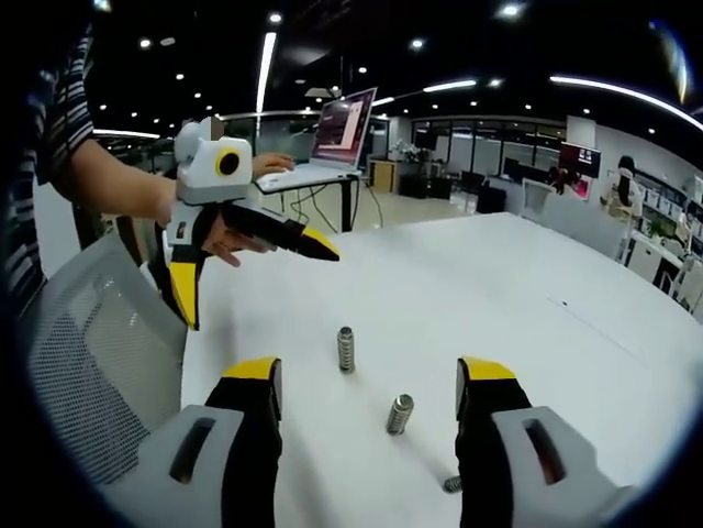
For this image, is the laptop located at (x=342, y=127) less than 1000 mm away from the camera? Return JSON.
Answer: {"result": true}
Figure out whether pixel (x=398, y=132) or pixel (x=511, y=382) is nearer the camera. Return JSON.
Answer: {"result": "pixel (x=511, y=382)"}
How far from the laptop located at (x=342, y=127) is pixel (x=258, y=211)? Answer in millimetres. Return JSON.
Answer: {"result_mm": 535}
